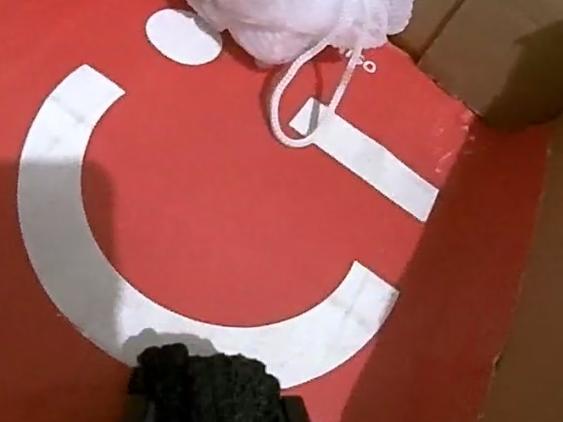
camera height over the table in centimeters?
The camera is at 14.0 centimeters.
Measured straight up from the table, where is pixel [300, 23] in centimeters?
It's 3.1 centimeters up.
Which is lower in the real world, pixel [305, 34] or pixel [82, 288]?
It's pixel [82, 288].
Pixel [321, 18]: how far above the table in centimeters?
It's 3.5 centimeters up.
